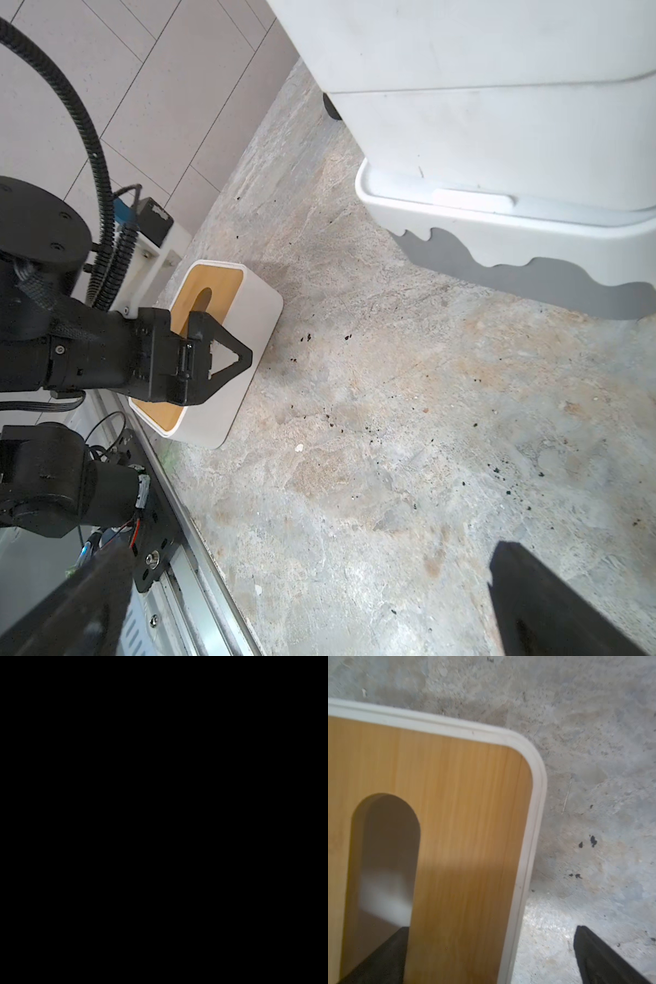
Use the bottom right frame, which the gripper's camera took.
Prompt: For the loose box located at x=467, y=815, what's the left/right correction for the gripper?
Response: 1.1 centimeters left

